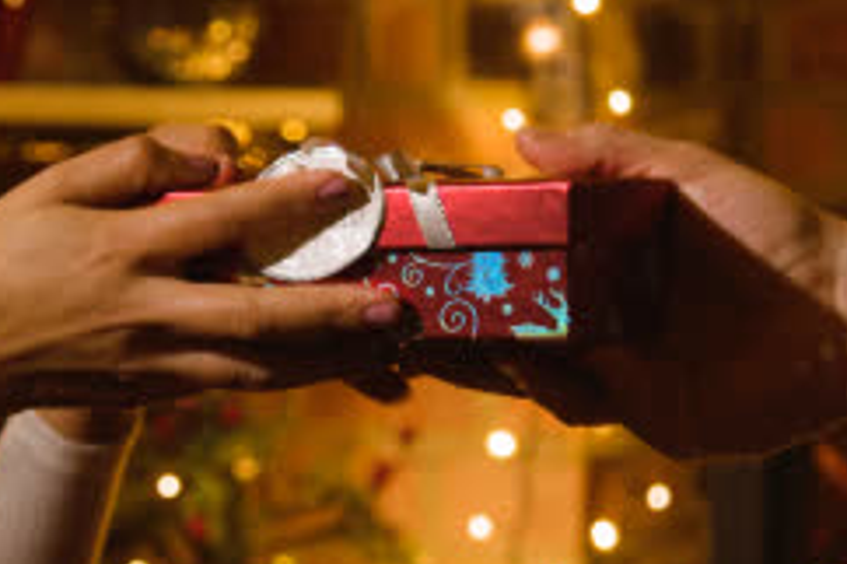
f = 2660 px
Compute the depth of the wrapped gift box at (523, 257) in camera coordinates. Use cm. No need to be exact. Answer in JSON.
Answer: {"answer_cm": 95}
